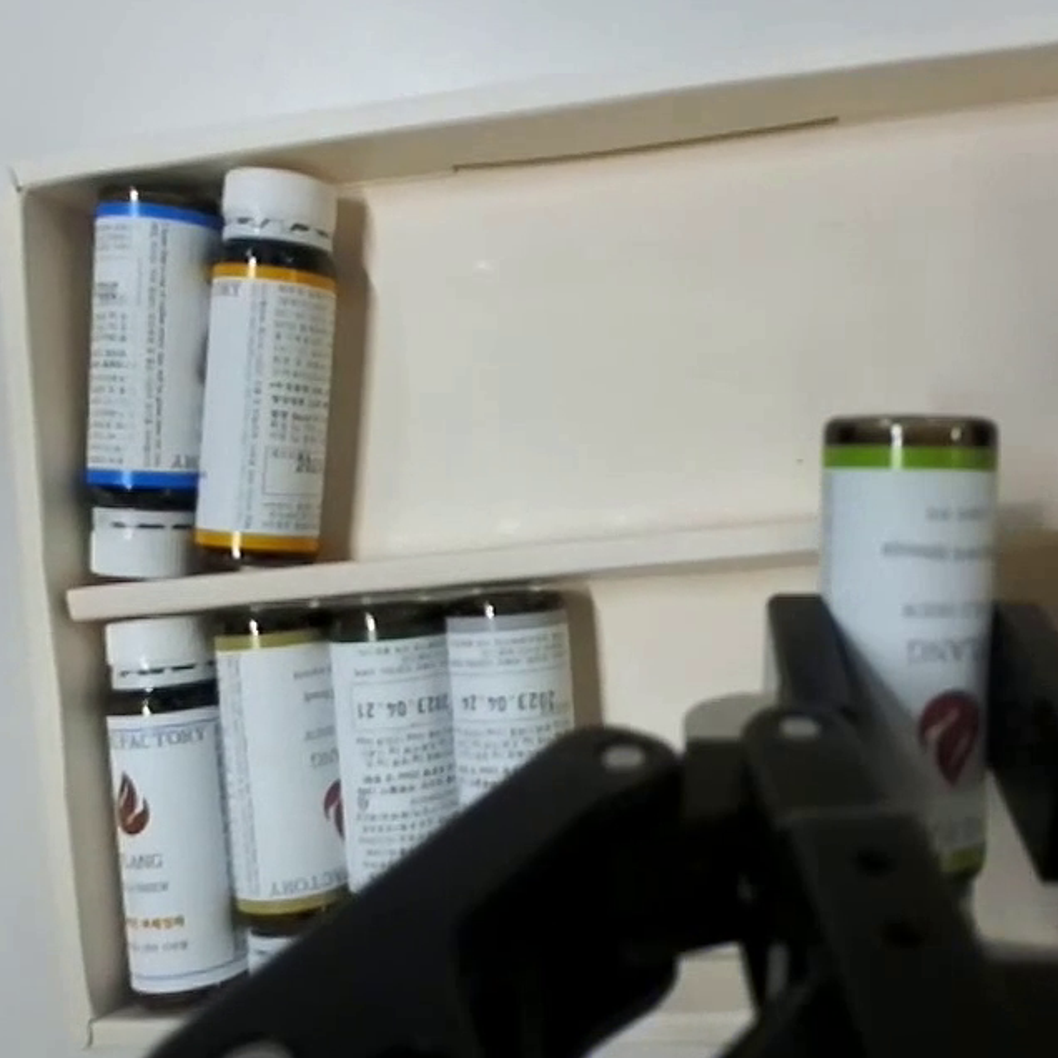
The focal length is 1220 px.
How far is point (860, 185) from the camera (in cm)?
24.4
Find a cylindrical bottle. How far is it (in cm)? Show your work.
Position in the image: (275, 291)
Opposite edges: (255, 563), (282, 170)
Size in pixels = √((282 - 255)² + (563 - 170)²) = 394 px
Actual size ≈ 7.8 cm
Depth = focal length · actual size / size in pixels = 1220 · 7.8 / 394 = 24.2 cm
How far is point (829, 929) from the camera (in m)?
0.089
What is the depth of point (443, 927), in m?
0.095
